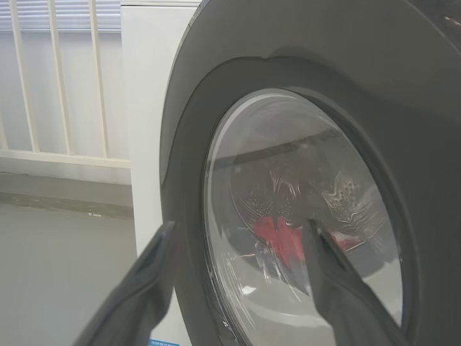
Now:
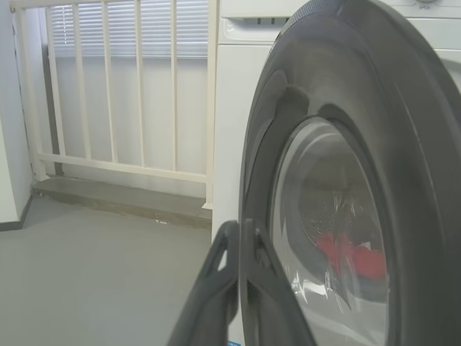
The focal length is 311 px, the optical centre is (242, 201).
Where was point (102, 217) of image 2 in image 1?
[26, 214]
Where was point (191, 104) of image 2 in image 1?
[119, 85]
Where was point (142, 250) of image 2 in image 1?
[73, 248]
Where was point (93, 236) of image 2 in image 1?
[15, 237]
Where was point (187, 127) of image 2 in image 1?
[116, 110]
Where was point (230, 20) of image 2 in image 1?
out of view
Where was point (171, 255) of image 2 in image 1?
[106, 251]
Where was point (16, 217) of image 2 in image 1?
out of view
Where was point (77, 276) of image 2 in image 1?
out of view
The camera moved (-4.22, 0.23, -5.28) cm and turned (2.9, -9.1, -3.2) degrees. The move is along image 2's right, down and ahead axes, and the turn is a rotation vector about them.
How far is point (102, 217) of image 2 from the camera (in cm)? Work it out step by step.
In image 1: (26, 214)
Lens distortion: too large to triangulate
Estimated depth ~ 163.7 cm
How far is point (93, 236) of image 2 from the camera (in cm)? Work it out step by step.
In image 1: (15, 237)
Lens distortion: too large to triangulate
Estimated depth ~ 143.2 cm
